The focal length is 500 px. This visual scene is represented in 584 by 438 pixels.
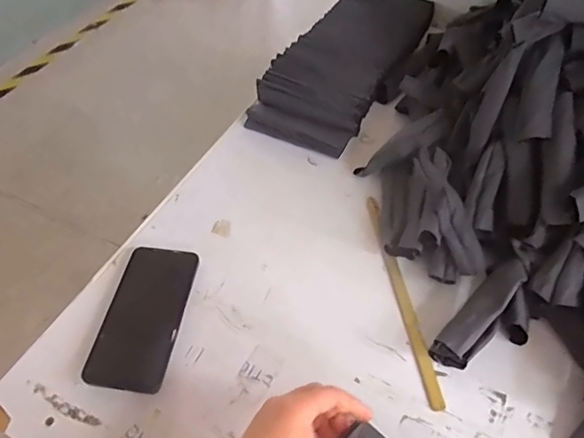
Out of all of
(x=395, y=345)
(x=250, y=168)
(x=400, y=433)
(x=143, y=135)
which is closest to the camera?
(x=400, y=433)

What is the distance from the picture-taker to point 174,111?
2.01 meters

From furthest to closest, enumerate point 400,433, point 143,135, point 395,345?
point 143,135
point 395,345
point 400,433

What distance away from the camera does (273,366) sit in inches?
20.25

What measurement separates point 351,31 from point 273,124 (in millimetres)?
245

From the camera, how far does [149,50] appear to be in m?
2.19

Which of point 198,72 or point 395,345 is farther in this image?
point 198,72

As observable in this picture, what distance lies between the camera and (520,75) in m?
0.57

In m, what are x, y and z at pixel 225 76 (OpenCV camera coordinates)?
(-0.272, -0.587, 2.078)

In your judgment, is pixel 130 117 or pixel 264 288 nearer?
pixel 264 288

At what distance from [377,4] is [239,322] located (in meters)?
0.62

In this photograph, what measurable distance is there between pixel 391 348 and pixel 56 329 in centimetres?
35.5

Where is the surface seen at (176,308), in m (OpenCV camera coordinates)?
(-0.126, 0.097, 0.548)

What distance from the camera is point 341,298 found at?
1.856 feet

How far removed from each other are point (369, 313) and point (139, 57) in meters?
1.95

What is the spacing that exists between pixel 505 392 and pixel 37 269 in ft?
3.85

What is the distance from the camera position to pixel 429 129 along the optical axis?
0.66m

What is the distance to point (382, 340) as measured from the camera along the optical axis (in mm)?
532

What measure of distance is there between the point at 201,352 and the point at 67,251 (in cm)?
92.5

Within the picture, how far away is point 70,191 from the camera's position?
151.5 cm

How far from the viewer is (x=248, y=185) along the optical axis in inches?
26.52

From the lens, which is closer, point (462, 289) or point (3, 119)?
point (462, 289)

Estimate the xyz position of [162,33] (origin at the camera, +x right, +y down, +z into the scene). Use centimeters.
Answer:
(-57.7, -83.0, 225.3)
